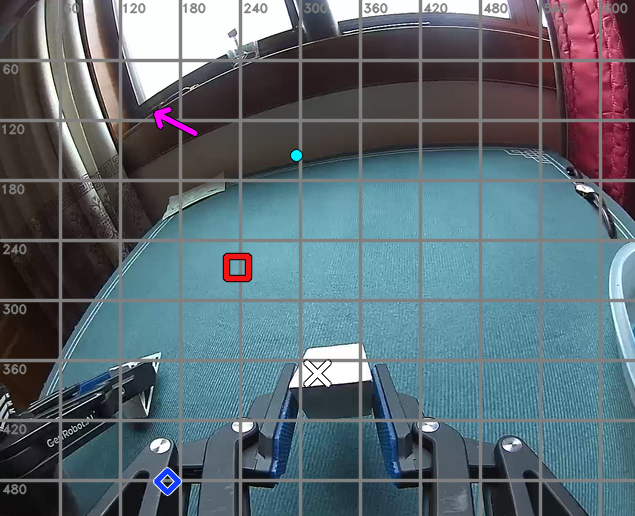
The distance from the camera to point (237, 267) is 294 millimetres.
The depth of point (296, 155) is 553 millimetres.
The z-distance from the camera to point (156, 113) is 544 millimetres.
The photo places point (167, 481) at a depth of 46 millimetres.
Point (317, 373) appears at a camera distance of 101 millimetres.
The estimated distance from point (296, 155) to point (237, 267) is 341 millimetres.
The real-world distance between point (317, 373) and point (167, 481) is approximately 67 millimetres.
